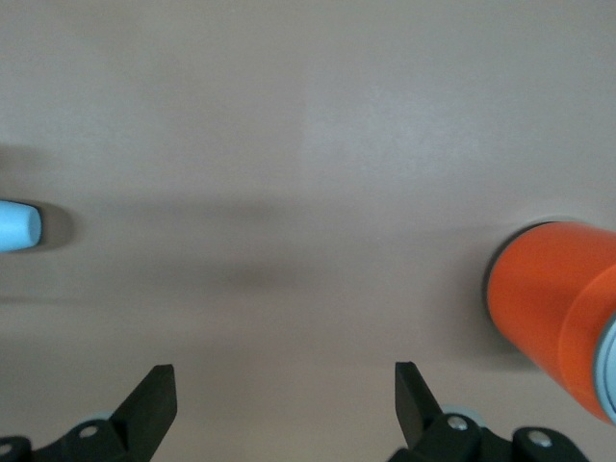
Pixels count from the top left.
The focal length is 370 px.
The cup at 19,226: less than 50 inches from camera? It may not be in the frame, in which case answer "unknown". Yes
